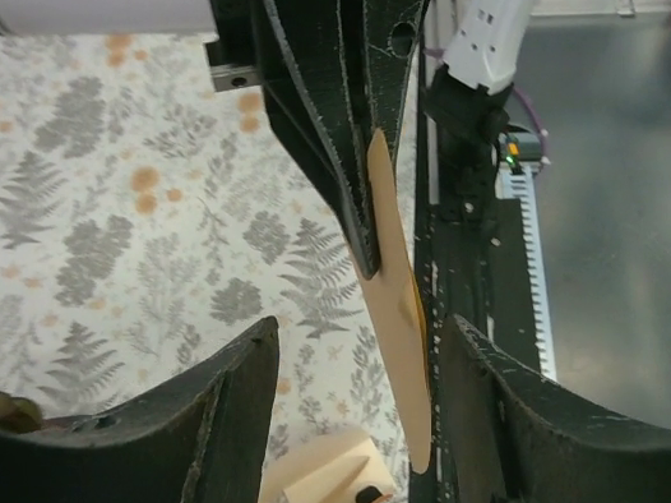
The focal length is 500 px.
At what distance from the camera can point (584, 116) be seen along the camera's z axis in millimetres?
652

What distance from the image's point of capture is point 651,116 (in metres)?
0.640

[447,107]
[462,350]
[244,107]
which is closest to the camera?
[462,350]

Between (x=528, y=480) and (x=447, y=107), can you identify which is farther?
(x=447, y=107)

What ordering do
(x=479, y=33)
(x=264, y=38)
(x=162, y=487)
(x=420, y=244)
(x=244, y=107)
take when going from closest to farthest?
(x=162, y=487) → (x=264, y=38) → (x=479, y=33) → (x=420, y=244) → (x=244, y=107)

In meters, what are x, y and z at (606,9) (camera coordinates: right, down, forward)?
(0.407, -0.363, 0.729)

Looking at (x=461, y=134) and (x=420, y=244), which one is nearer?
(x=461, y=134)

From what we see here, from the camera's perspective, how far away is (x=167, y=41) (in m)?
0.803

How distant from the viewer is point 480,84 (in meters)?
0.494

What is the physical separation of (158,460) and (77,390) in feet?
1.942

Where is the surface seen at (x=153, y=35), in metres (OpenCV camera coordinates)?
(-0.288, -0.343, 0.814)

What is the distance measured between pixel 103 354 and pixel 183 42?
492 millimetres

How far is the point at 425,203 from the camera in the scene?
627 millimetres

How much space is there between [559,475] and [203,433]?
0.172ft

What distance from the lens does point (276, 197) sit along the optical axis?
655mm

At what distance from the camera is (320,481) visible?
1.623 feet

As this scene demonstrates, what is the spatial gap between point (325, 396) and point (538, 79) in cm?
51.7

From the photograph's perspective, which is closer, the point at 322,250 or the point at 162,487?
the point at 162,487

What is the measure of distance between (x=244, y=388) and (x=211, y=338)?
49.8 cm

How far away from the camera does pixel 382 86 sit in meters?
0.150

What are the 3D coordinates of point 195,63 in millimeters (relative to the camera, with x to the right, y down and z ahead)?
(-211, -286, 777)

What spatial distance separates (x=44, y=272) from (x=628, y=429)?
0.707 metres

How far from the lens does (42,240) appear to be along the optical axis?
66.7cm
